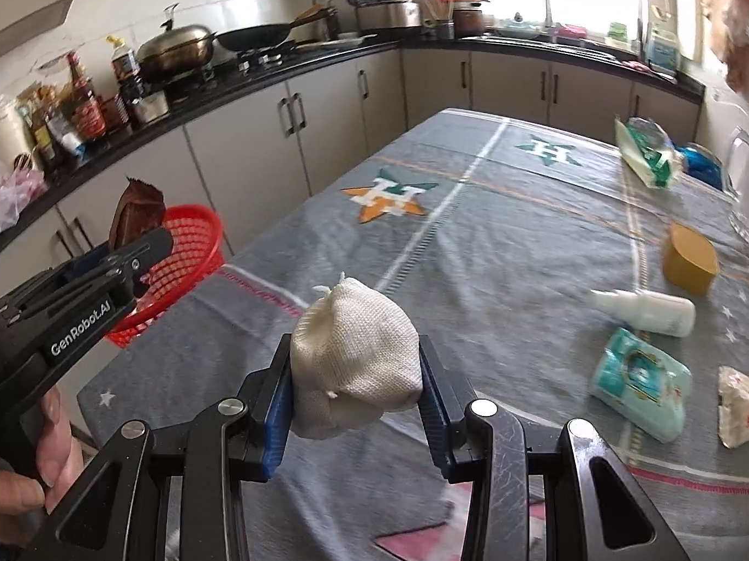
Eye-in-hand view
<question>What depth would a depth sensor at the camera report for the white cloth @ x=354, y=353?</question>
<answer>About 9.4 centimetres</answer>
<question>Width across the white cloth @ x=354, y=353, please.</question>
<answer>About 3.8 centimetres</answer>
